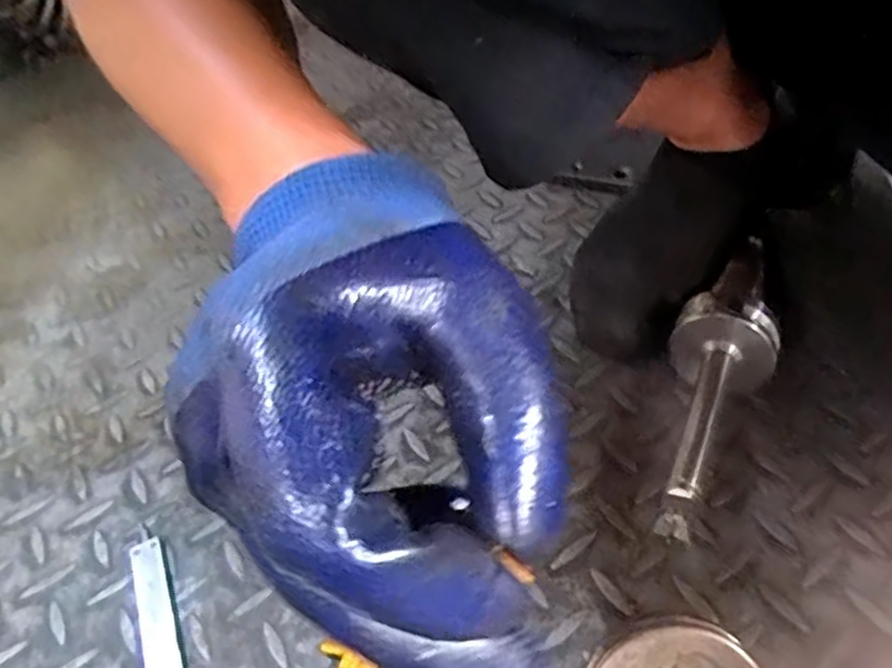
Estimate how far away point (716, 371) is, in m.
0.41
